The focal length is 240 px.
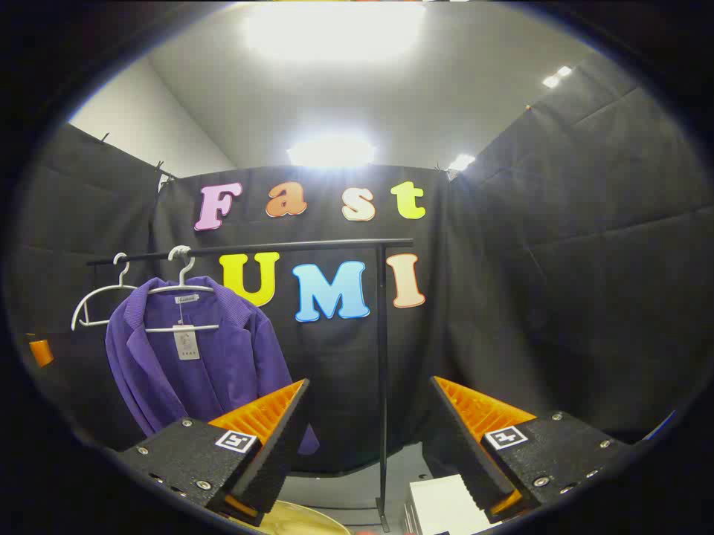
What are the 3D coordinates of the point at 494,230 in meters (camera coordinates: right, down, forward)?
(0.602, -0.188, 0.905)

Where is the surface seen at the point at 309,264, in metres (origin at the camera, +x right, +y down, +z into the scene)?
(-0.240, -0.020, 1.188)

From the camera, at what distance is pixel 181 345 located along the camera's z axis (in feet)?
1.262

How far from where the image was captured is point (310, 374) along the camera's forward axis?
1012 mm

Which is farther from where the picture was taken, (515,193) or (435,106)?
(435,106)

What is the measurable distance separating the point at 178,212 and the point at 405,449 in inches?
85.37

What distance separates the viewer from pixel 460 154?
3.123 metres

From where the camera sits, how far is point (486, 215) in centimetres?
97.2

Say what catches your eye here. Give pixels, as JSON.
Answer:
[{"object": "white box", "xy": [442, 505]}]

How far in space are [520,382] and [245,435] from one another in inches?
35.65

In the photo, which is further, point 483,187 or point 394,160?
point 394,160

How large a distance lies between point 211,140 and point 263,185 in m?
2.206

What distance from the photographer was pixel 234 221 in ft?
3.995

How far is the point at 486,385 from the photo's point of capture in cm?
72.2

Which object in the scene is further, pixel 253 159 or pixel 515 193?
pixel 253 159

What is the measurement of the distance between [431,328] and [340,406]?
2.107 feet

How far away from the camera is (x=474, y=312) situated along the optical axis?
0.963 meters

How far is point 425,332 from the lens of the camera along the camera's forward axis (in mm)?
1134
